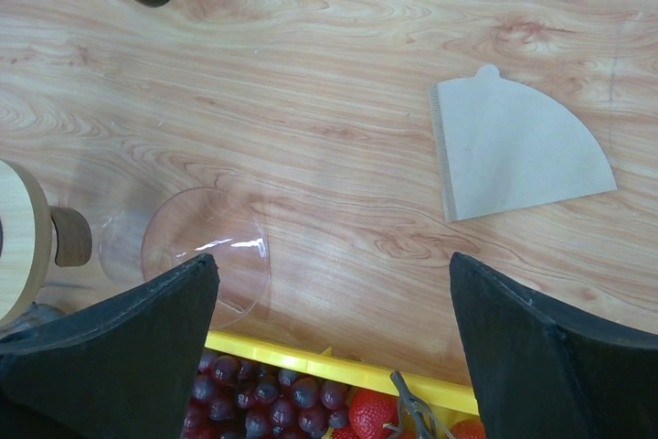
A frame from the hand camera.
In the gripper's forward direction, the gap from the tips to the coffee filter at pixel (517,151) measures 14.4 cm.
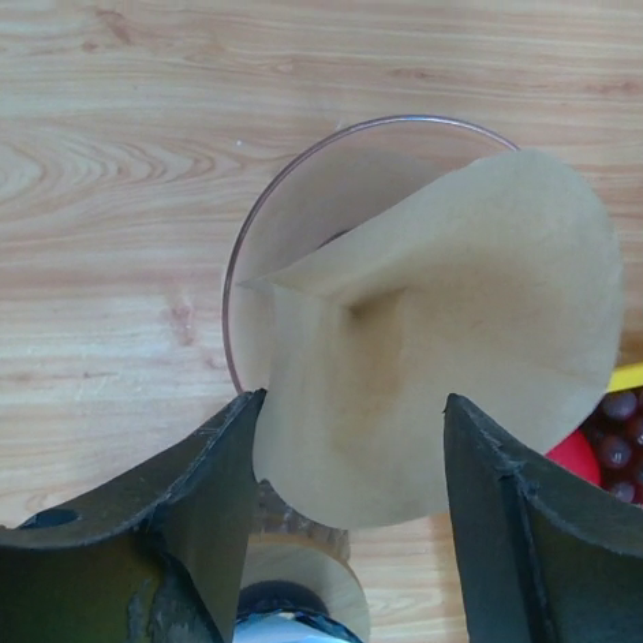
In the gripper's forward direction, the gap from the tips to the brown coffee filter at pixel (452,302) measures 2.3 cm.
